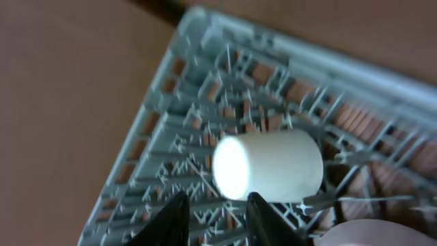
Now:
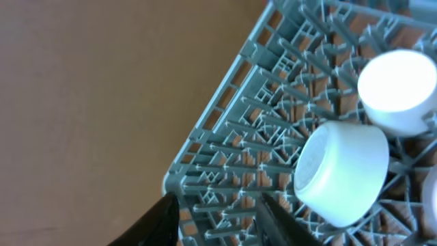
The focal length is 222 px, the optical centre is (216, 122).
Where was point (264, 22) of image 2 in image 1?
[166, 71]
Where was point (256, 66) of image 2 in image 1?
[166, 113]
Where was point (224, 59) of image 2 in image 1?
[136, 104]
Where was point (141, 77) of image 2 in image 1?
[28, 137]
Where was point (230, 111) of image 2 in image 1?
[145, 162]
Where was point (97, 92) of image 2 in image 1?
out of view
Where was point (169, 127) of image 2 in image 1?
[81, 182]
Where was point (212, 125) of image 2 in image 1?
[127, 177]
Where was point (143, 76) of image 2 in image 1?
[32, 136]
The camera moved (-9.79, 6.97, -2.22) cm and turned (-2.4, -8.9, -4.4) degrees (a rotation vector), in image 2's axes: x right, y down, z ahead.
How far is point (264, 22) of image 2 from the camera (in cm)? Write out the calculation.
Match in image 1: (166, 71)
Lens distortion: small
Corrected for the turn = (166, 71) rotated by (2.4, 8.9, 4.4) degrees = (205, 60)
Disparity in x = 205 - 264 = -59 px
Pixels from centre = 205 - 216 = -11 px
Depth = (focal length * move right - pixels from centre * move ahead) / disparity = (222 * (-9.79) - (-11) * (-2.22)) / (-59) = (-2173.38 - 24.42) / (-59) = -2197.8 / (-59) = 37.3 cm
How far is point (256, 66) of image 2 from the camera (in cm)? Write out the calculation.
Match in image 1: (166, 113)
Lens distortion: small
Corrected for the turn = (166, 113) rotated by (2.4, 8.9, 4.4) degrees = (202, 102)
Disparity in x = 202 - 256 = -54 px
Pixels from centre = 202 - 216 = -14 px
Depth = (focal length * move right - pixels from centre * move ahead) / disparity = (222 * (-9.79) - (-14) * (-2.22)) / (-54) = (-2173.38 - 31.08) / (-54) = -2204.46 / (-54) = 40.8 cm
